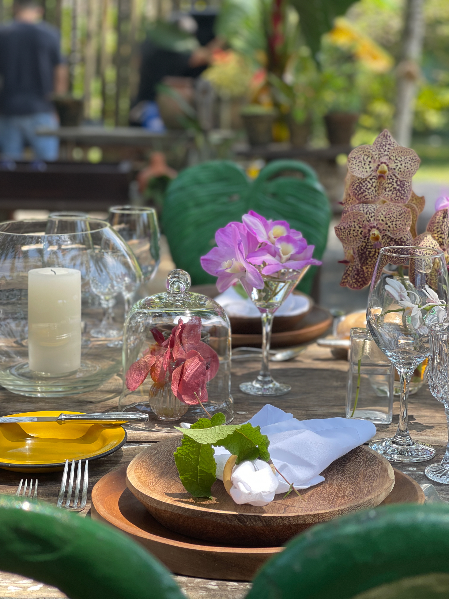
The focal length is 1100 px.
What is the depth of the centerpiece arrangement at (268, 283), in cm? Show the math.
Endpoints: (284, 220), (242, 391)
Real size ~ 23.2 cm
Size in pixels = sqrt((284 - 242)**2 + (391 - 220)**2) = 176 px
Distance = focal length * real size / size in pixels = 1100 * 23.2 / 176 = 145.0 cm
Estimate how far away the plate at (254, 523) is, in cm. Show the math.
Endpoints: (125, 479), (391, 491)
Real size ~ 25.2 cm
Size in pixels = sqrt((391 - 125)**2 + (491 - 479)**2) = 266 px
Distance = focal length * real size / size in pixels = 1100 * 25.2 / 266 = 104.2 cm
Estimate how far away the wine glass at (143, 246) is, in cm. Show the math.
Endpoints: (112, 206), (153, 276)
Real size ~ 13.0 cm
Size in pixels = sqrt((153 - 112)**2 + (276 - 206)**2) = 81 px
Distance = focal length * real size / size in pixels = 1100 * 13.0 / 81 = 176.5 cm
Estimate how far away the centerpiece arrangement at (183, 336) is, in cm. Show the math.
Endpoints: (176, 269), (176, 420)
Real size ~ 18.7 cm
Size in pixels = 420 - 269 = 151 px
Distance = focal length * real size / size in pixels = 1100 * 18.7 / 151 = 136.2 cm
